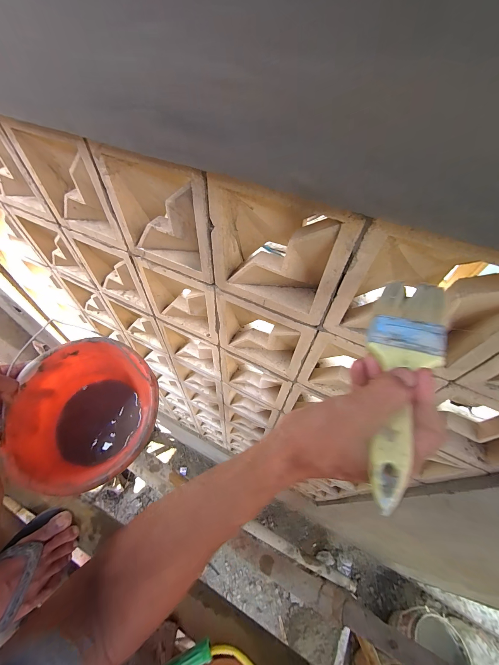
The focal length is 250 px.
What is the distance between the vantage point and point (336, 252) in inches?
12.03

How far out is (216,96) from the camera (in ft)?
0.737

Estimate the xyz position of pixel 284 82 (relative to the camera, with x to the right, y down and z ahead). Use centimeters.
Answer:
(2.8, -20.5, 20.2)

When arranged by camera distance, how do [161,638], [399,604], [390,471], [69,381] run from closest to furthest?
1. [390,471]
2. [161,638]
3. [69,381]
4. [399,604]

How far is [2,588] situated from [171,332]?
22.63 inches

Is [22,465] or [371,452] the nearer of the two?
[371,452]

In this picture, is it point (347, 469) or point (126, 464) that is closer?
point (347, 469)

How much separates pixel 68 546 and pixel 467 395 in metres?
0.715

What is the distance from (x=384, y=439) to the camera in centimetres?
18.2

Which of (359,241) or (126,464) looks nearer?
(359,241)

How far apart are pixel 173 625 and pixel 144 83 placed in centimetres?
74.3

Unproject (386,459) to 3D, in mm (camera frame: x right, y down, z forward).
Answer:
(96, 90, 174)

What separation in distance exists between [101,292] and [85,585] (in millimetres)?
652

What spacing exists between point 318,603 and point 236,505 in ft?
2.375

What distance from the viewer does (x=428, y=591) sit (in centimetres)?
153.2

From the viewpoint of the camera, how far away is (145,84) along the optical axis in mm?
243

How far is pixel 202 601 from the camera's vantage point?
0.429 metres

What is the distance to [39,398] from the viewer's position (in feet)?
1.494

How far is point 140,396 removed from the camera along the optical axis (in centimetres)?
55.7

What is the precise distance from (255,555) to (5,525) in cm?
67.6

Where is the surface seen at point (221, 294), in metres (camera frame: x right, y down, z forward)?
(-0.053, -0.072, 0.466)

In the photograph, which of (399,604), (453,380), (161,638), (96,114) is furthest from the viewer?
(399,604)

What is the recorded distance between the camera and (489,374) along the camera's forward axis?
1.054 ft
